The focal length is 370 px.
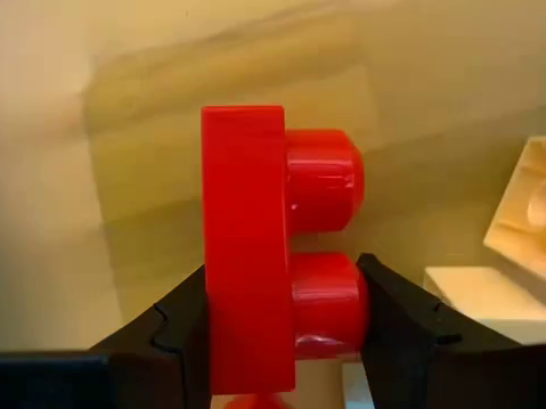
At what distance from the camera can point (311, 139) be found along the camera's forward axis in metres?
0.089

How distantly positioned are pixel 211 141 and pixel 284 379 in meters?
0.053

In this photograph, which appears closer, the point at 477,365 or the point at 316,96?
the point at 477,365

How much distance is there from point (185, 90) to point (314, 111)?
0.040 meters

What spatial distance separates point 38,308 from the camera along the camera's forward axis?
13.4cm

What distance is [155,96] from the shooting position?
11.5 centimetres

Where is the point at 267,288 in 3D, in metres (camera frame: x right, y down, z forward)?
(-0.001, 0.018, 0.078)

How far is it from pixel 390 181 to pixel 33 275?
13.1 cm

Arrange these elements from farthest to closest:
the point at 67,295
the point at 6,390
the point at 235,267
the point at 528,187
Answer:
the point at 67,295
the point at 528,187
the point at 235,267
the point at 6,390

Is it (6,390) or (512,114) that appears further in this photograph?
(512,114)

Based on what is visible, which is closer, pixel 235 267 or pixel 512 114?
pixel 235 267

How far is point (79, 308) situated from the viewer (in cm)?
13.2

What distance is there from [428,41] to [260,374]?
0.096 meters

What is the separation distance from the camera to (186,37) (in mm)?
111

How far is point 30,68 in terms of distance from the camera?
0.388 feet

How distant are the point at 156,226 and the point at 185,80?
1.91 inches

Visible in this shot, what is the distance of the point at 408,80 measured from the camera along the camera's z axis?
4.18 inches

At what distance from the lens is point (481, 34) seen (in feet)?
0.335

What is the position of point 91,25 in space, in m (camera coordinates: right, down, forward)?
(-0.058, -0.057, 0.113)

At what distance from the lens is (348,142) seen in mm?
91

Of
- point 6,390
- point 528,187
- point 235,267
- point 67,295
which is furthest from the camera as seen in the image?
point 67,295

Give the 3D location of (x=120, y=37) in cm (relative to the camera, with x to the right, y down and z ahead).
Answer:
(-4.8, -5.3, 11.3)
